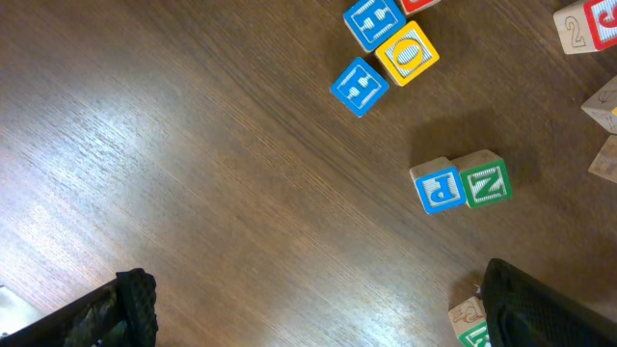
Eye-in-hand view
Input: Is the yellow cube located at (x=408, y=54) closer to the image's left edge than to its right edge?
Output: no
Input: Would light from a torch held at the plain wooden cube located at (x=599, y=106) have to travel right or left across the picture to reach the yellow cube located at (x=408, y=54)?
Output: left
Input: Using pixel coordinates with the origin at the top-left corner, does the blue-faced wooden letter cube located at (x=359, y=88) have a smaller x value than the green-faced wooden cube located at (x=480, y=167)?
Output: yes
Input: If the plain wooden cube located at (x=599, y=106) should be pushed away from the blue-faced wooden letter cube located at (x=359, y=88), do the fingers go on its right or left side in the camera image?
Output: left
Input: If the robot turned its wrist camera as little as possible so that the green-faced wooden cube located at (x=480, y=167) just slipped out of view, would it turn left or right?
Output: left
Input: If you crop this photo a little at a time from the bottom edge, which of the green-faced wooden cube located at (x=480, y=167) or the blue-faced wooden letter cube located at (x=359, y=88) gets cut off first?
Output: the green-faced wooden cube
